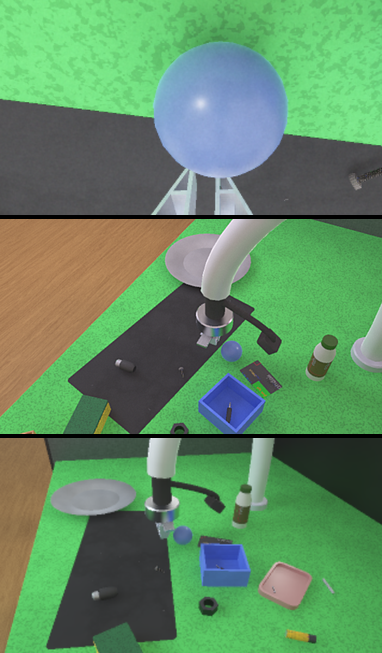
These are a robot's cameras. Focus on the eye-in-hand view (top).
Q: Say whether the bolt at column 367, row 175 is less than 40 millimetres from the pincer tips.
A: No
